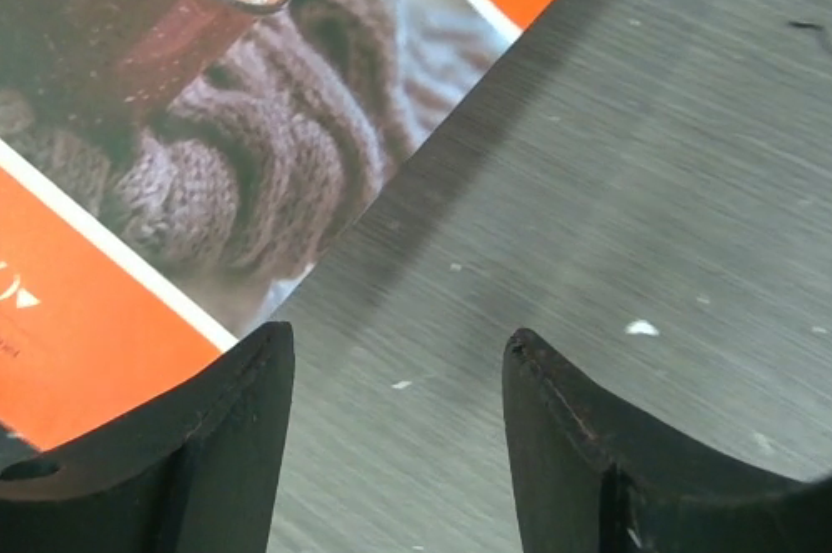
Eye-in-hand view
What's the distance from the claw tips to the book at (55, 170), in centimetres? 11.5 centimetres
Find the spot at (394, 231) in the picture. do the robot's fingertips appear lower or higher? lower
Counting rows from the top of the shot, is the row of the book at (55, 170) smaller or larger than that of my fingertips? smaller
